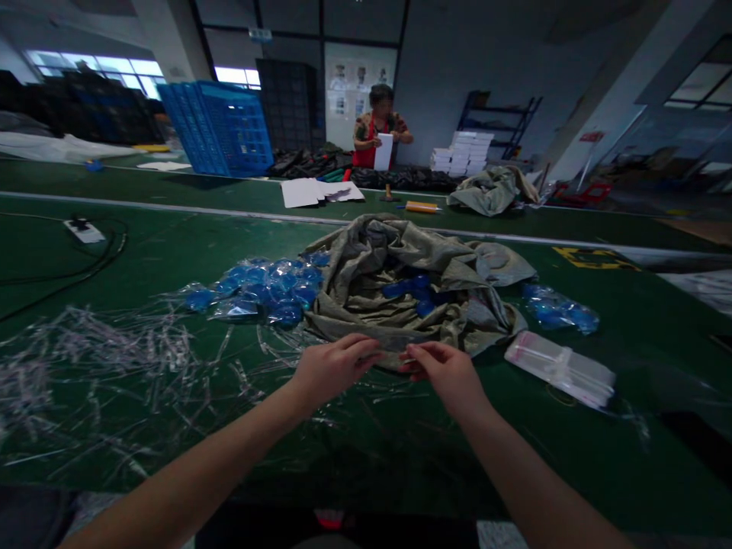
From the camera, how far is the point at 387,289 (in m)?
0.644

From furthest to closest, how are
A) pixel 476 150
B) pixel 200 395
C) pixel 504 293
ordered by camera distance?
pixel 476 150
pixel 504 293
pixel 200 395

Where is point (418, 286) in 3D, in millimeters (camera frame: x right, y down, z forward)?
(141, 45, 641)

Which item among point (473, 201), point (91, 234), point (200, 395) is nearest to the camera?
point (200, 395)

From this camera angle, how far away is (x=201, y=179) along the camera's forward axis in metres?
1.460

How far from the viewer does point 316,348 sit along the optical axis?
1.005ft

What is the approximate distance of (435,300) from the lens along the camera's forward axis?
2.010ft

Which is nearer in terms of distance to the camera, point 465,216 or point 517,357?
point 517,357

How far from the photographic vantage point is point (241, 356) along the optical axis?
45.4 cm

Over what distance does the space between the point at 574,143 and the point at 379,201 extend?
13.923 feet

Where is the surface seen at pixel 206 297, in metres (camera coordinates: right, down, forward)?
(-0.384, 0.074, 0.573)

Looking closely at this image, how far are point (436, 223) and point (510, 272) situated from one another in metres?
0.676

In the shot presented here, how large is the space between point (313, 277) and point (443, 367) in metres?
0.414

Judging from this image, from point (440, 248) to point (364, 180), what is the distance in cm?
118.2

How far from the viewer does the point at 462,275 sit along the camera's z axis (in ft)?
1.771

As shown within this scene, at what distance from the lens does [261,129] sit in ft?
5.079

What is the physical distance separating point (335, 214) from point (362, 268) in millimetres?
589

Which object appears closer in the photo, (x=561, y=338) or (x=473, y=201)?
(x=561, y=338)

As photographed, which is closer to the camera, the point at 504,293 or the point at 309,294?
the point at 309,294

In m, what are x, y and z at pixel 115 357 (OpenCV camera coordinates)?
(-0.465, 0.205, 0.437)

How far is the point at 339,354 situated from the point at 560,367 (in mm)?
456

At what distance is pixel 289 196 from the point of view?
1.240 meters

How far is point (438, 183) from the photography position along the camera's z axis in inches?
64.61
